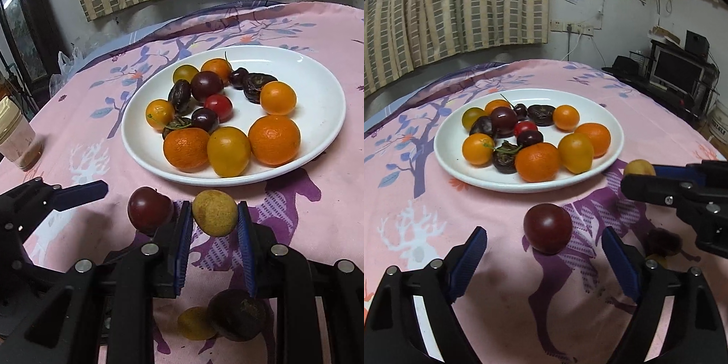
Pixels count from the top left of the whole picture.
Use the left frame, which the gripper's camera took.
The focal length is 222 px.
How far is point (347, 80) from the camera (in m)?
0.26
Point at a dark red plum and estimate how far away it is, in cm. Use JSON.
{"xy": [150, 210], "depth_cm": 16.0}
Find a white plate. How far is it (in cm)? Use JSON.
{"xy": [325, 80], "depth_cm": 23.2}
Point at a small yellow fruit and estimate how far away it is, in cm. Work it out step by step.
Pixel: (213, 217)
Endpoints: (215, 189), (215, 237)
Size in pixels = 237 - 189 = 48 px
True size ≈ 2.5 cm
Depth = focal length × true size / size in pixels = 222 × 2.5 / 48 = 11.6 cm
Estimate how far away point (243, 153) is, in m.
0.17
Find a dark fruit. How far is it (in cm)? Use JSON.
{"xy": [237, 315], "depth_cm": 10.1}
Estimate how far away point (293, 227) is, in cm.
15.7
